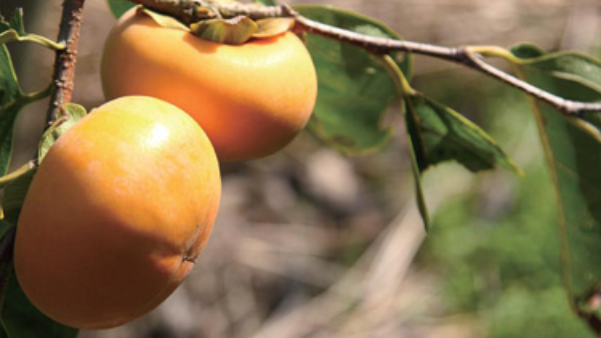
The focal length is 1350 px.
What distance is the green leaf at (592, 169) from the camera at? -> 0.511 m
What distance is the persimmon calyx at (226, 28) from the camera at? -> 0.424 m
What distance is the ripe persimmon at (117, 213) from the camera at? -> 0.374 m
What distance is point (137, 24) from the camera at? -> 0.423 m
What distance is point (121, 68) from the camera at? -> 0.423 m
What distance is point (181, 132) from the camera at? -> 0.385 m
